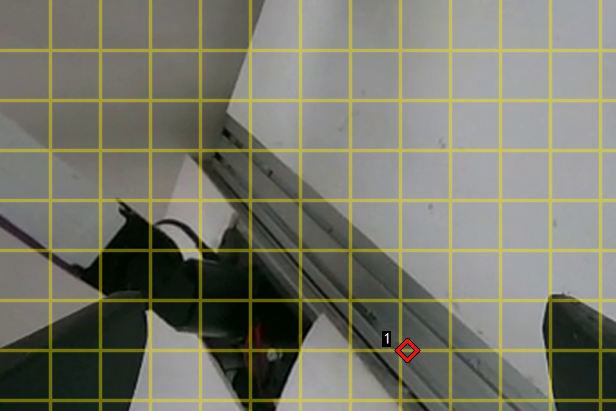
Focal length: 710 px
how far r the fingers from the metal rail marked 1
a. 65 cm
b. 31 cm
b.
